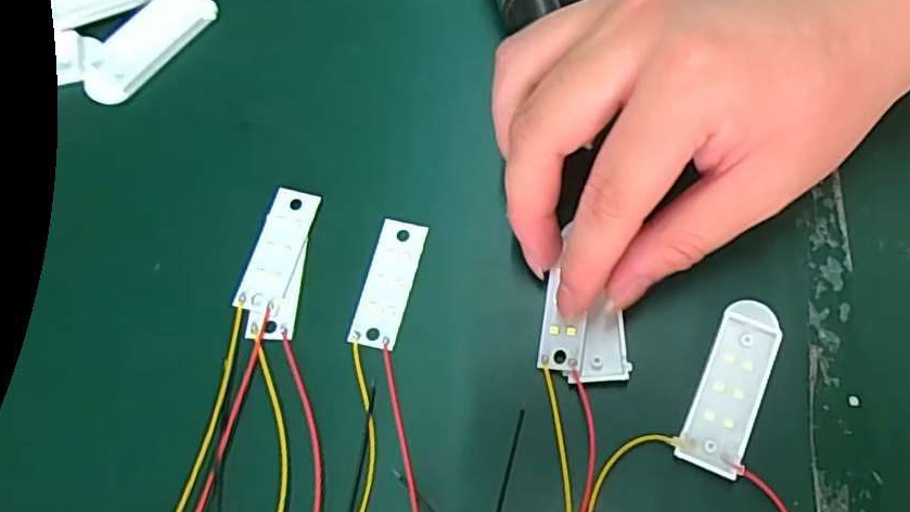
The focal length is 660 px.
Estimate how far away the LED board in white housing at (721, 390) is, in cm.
21.6
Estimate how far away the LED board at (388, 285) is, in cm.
23.1
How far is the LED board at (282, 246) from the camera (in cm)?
23.5
